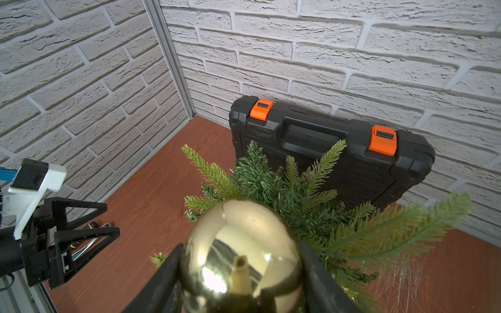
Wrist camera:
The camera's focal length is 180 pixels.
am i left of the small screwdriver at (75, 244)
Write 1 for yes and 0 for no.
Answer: 0
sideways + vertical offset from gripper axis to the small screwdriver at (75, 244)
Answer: It's 25 cm left and 15 cm down.
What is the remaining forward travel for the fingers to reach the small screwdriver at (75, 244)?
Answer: Roughly 12 cm ahead of the tips.
